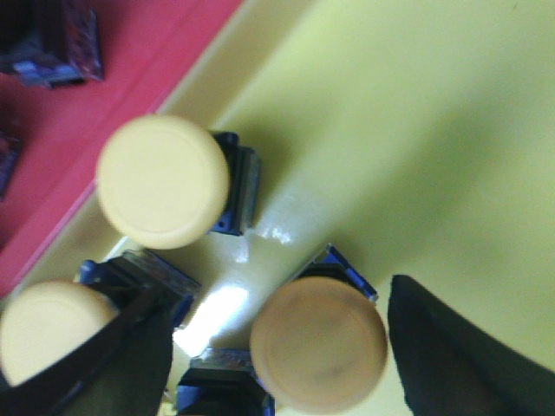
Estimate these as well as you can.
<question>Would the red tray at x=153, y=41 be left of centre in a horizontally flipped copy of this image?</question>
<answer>No.</answer>
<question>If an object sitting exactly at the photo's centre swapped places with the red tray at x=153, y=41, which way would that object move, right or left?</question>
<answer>Left.</answer>
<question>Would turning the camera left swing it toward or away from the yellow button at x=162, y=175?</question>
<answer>Toward.</answer>
